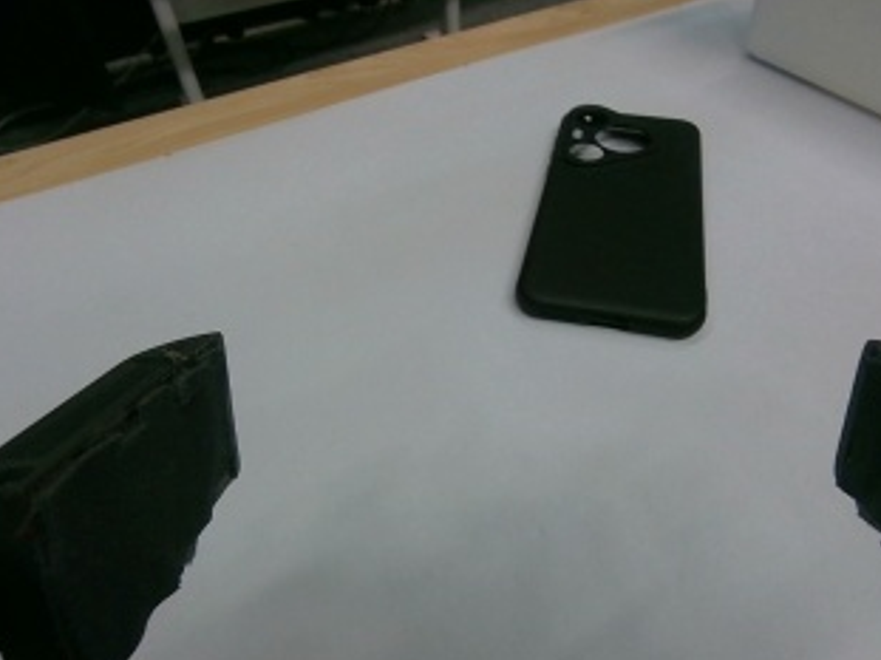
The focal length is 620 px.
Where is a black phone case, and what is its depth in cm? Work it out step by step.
Pixel: (616, 228)
Endpoints: (539, 207), (704, 232)
Size in pixels = √((704 - 539)² + (232 - 207)²) = 167 px
Physical size ≈ 7.7 cm
Distance from the camera = focal length · physical size / size in pixels = 620 · 7.7 / 167 = 28.6 cm
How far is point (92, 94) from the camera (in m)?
1.444
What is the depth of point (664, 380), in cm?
23.4
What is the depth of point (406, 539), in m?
0.193
